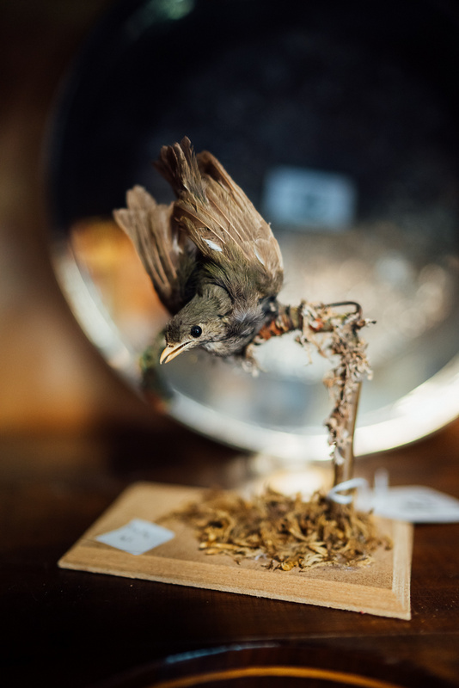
The taxidermy bird at (x=205, y=255) sits 27.5 cm from the camera.
The estimated depth of the surface at (x=209, y=15) from the camera is 40.5 cm.
The camera sees the wooden base board at (x=249, y=573) at a depth of 28.5 cm.
Between the surface at (x=453, y=393) and the surface at (x=215, y=571), the greater distance from the camera belongs to the surface at (x=453, y=393).
In camera coordinates, the surface at (x=310, y=516) has a depth of 31.0 cm.
